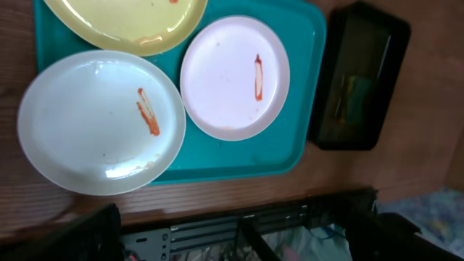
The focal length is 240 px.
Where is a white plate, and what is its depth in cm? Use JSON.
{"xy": [92, 148], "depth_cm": 30.7}
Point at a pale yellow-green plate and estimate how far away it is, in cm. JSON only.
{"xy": [141, 27], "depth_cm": 29.7}
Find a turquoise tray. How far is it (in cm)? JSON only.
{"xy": [212, 159], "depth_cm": 39.6}
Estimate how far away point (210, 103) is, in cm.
36.5
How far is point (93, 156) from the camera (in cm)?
31.0
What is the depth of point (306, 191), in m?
0.523
